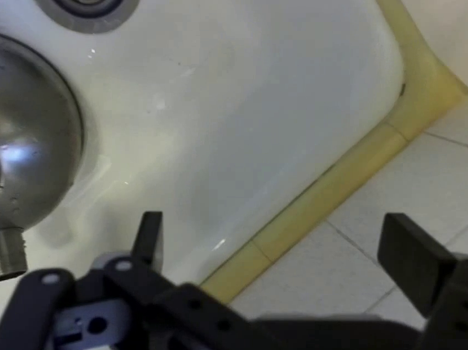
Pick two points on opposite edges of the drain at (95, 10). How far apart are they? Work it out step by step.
Physical span ≈ 8.8 cm
Edges: (43, 10), (134, 10)
Apparent span = 134 - 43 = 91 px
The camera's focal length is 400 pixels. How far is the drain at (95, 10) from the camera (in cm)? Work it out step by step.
Depth = focal length × physical span / apparent span = 400 × 8.8 / 91 = 38.7 cm
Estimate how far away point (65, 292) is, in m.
0.103
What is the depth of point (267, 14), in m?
0.417
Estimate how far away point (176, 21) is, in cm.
42.2
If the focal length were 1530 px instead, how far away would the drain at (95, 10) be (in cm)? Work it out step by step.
Depth = focal length × physical span / apparent span = 1530 × 8.8 / 91 = 148.0 cm
